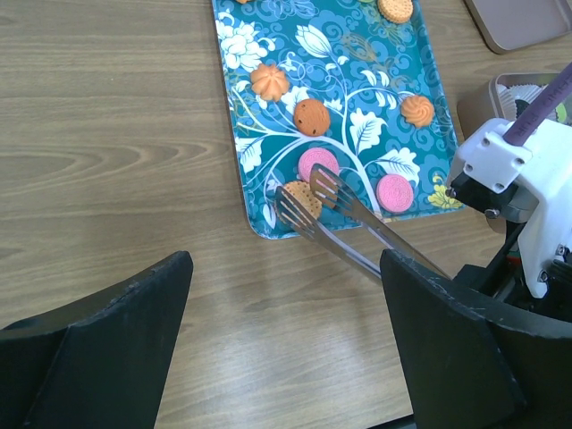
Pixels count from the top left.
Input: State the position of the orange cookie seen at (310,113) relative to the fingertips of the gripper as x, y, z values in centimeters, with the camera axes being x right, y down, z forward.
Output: (2.5, -12.9, 22.6)
